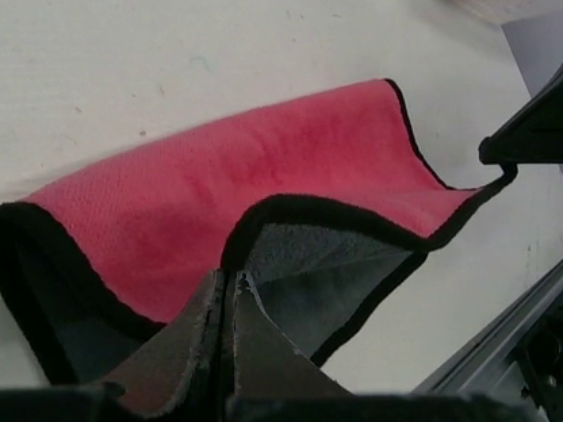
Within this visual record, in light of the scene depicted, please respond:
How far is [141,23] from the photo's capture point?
27.1 cm

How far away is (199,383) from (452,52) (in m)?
0.55

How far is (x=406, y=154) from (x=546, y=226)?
30.5cm

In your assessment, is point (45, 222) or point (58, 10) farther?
point (58, 10)

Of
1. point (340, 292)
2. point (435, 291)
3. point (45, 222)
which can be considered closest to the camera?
point (45, 222)

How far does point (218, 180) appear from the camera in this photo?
25.2 cm

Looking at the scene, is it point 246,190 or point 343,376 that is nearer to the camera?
point 246,190

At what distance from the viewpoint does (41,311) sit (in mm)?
192

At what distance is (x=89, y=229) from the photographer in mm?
194

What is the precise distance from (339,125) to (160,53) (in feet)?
0.39

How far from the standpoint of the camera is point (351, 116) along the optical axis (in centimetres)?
34.2

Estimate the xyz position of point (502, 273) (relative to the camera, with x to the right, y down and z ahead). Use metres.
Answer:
(0.199, 0.056, 0.485)

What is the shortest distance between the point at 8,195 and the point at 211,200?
8.7 centimetres

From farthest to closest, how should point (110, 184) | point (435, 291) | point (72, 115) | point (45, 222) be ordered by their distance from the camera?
point (435, 291), point (72, 115), point (110, 184), point (45, 222)

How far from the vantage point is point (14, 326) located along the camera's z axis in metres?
0.19

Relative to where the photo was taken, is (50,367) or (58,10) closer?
(50,367)

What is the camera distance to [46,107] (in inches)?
8.69

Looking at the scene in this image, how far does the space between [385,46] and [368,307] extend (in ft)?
0.81

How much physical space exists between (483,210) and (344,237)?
33.9 cm

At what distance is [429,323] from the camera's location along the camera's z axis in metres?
0.38

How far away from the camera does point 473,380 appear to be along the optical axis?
1.285 ft

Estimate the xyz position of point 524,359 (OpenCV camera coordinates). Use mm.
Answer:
(200, 122, 446)

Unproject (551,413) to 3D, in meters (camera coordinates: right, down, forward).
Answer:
(0.220, 0.165, 0.443)
